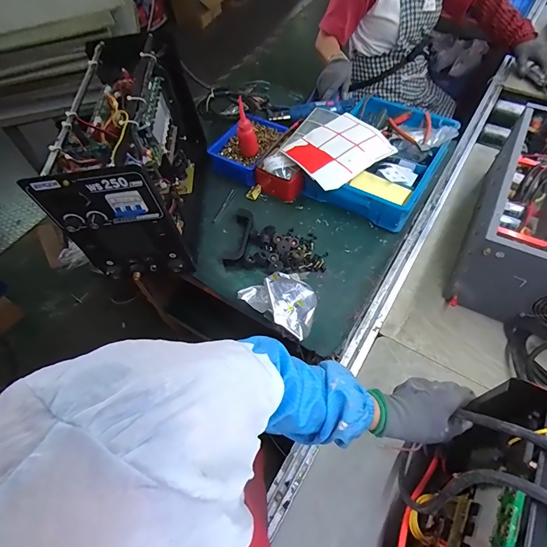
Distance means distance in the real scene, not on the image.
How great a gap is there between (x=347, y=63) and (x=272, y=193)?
0.505 metres

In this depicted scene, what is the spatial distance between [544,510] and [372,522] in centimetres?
31.6

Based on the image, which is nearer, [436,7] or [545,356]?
[545,356]

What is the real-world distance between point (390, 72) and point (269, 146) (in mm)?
679

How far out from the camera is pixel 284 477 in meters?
0.598

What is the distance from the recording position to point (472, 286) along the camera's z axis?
2.238 ft

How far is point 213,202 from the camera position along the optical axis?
0.909 m

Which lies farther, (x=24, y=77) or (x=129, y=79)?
(x=24, y=77)

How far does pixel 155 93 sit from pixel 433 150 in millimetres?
681

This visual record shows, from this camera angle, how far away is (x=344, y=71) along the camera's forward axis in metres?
1.063

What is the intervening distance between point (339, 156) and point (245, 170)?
0.787 ft

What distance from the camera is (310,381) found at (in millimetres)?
413

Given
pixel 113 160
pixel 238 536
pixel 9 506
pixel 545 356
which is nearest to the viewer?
pixel 9 506

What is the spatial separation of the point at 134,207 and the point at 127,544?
0.532 metres

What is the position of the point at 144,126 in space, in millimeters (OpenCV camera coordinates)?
(-235, -268, 638)

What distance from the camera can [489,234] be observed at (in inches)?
23.20

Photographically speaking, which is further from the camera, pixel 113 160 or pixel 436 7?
pixel 436 7

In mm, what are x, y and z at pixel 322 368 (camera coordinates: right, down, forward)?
(64, 124, 456)

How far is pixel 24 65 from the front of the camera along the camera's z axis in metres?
1.051

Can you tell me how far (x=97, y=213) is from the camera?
609mm

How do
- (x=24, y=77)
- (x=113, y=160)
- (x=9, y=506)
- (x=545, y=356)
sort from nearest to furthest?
(x=9, y=506) → (x=113, y=160) → (x=545, y=356) → (x=24, y=77)

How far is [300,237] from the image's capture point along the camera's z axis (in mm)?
836

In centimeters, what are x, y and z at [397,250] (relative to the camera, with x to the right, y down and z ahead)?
(29.0, -5.3, 81.5)
